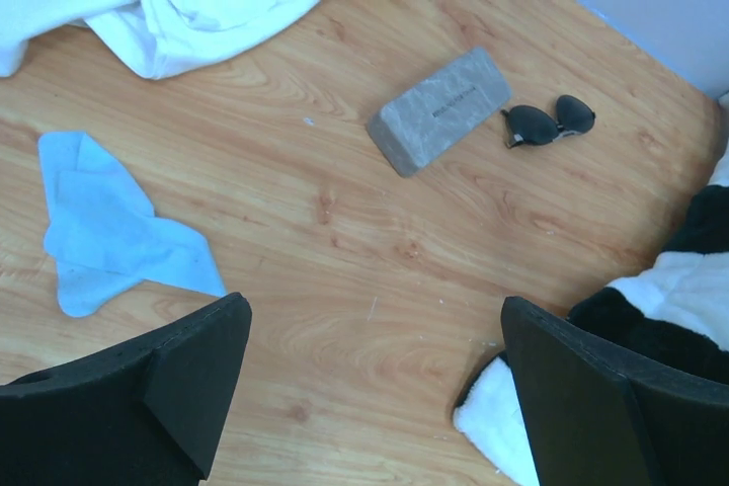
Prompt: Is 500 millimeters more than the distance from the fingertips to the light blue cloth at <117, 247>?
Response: Yes

